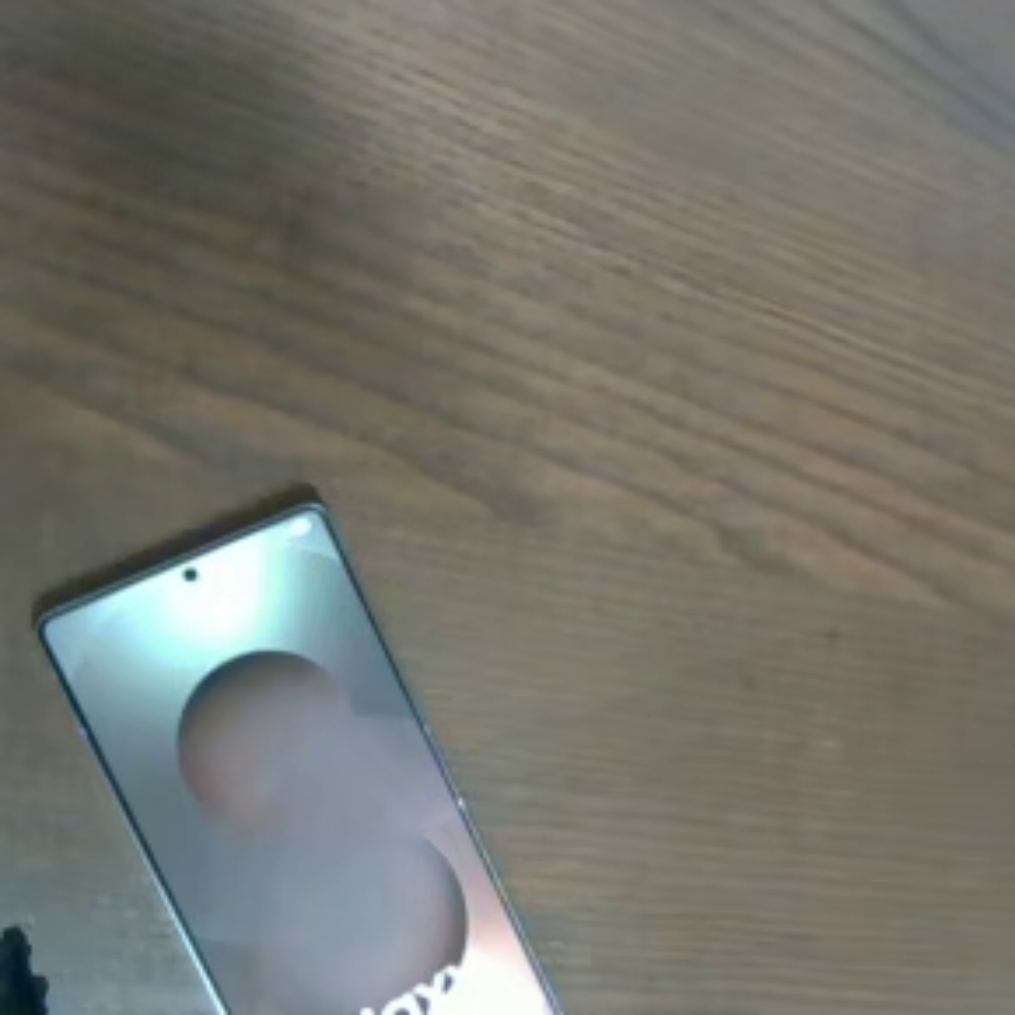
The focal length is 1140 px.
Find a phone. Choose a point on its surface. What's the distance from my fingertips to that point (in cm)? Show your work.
Where the fingertips would meet: at (534, 995), depth: about 9.5 cm
Phone: at (250, 719), depth: about 28.6 cm
Forward = object depth - fingertip depth = 28.6 - 9.5 = 19.1 cm
Right of the fingertips: about -7.3 cm
Down from the fingertips: about -0.2 cm
Total distance = sqrt(forward^2 + right^2 + down^2) = sqrt(19.1^2 + (-7.3)^2 + (-0.2)^2) = 20.4 cm
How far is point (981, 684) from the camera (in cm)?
41.3
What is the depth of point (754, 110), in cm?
39.9
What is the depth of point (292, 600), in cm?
29.2
